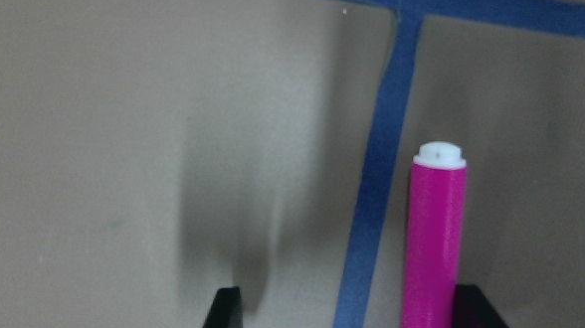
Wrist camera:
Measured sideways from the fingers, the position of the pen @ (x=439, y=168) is 26 mm to the right.
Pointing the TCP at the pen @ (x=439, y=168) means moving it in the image up.
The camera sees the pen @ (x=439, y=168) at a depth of 136 mm.
